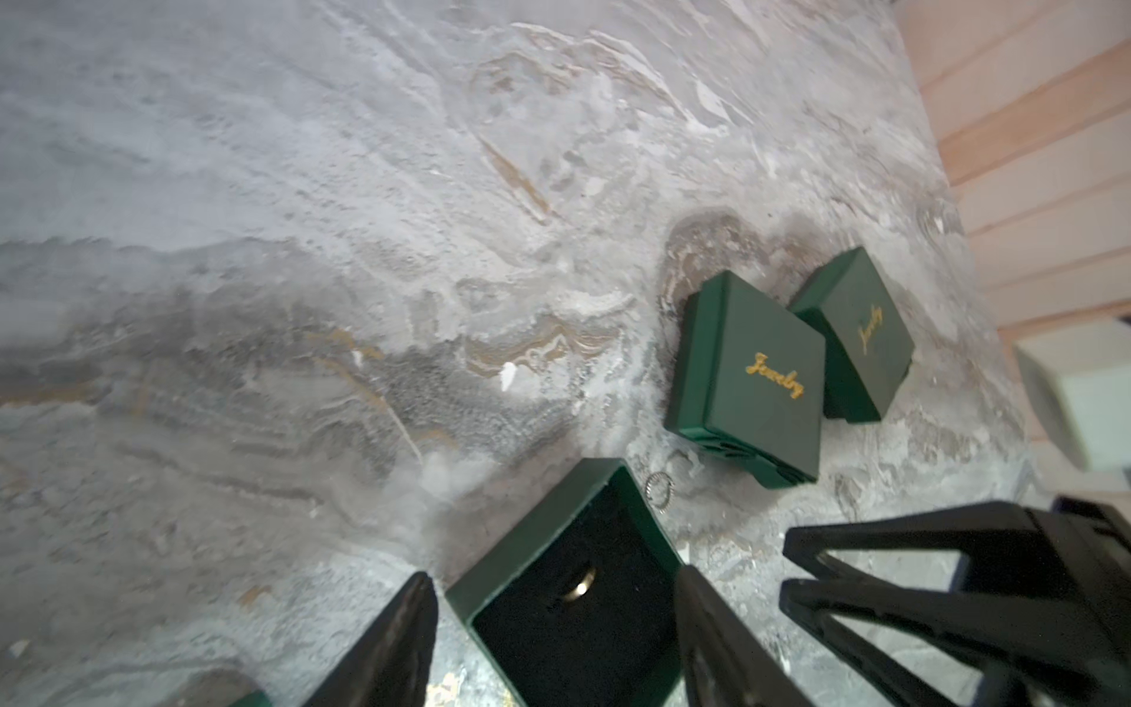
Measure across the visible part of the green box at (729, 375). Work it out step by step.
Actual span: about 8.6 cm
Edge pixels: (676, 366), (822, 392)
Apparent span = sqrt((822 - 676)^2 + (392 - 366)^2) = 148 px
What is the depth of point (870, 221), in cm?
36.7
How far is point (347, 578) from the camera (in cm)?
13.9
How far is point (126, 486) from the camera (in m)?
0.119
